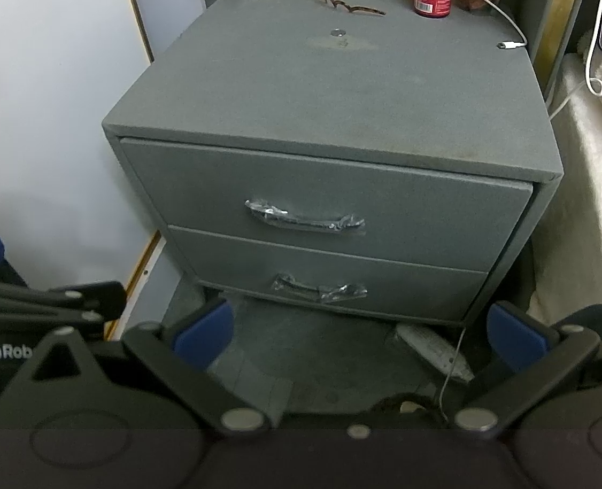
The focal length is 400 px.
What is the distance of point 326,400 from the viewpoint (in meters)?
0.683

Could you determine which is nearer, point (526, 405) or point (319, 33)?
point (526, 405)

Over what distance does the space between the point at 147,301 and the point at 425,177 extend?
605mm

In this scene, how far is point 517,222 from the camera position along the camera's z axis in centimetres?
36.8

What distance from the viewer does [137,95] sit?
0.418 metres

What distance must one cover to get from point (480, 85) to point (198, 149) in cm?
30.4

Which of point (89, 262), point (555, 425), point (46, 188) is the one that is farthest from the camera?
point (89, 262)

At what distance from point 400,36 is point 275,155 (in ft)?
0.786

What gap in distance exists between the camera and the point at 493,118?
33.8cm

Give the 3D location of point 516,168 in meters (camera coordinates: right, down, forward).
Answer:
(0.187, -0.066, 0.305)

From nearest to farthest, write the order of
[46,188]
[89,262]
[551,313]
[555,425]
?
1. [555,425]
2. [551,313]
3. [46,188]
4. [89,262]

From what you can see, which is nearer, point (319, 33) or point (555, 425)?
point (555, 425)

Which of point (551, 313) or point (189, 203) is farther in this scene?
point (189, 203)

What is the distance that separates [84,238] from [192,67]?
1.072 feet

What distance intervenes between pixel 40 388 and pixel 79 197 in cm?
57.7

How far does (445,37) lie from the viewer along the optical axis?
1.411 ft

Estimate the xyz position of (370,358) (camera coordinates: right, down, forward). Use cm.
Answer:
(12.5, 21.4, 71.1)

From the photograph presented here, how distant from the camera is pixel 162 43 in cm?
63.4

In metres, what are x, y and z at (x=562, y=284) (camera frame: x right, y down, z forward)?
(0.282, 0.049, 0.365)

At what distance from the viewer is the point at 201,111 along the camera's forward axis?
387 mm

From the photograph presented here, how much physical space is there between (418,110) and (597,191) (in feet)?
0.669

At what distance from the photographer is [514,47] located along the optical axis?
40.6cm

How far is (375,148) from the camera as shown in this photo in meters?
0.333
